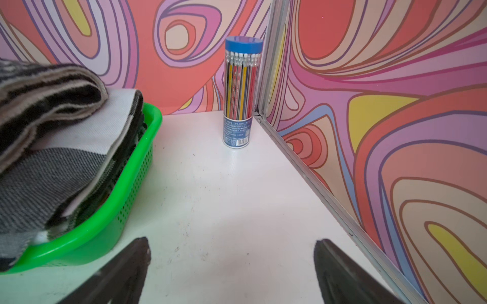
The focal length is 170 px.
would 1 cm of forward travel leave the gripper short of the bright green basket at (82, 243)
yes

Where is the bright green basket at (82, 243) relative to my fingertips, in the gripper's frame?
left by 13.3 cm, down by 4.2 cm and forward by 3.4 cm

